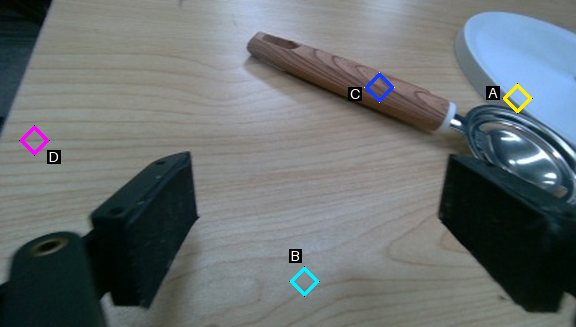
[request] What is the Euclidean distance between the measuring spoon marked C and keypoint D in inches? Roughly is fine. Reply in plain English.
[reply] Somewhere around 6 in.
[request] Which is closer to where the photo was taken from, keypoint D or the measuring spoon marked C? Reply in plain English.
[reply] Keypoint D is nearer.
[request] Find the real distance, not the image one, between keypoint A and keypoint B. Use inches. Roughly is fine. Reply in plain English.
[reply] The distance is about 8 in.
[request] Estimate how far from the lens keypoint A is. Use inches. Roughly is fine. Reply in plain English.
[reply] Roughly 8 in from the viewpoint.
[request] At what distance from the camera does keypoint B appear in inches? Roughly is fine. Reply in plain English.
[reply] Roughly 4 in from the viewpoint.
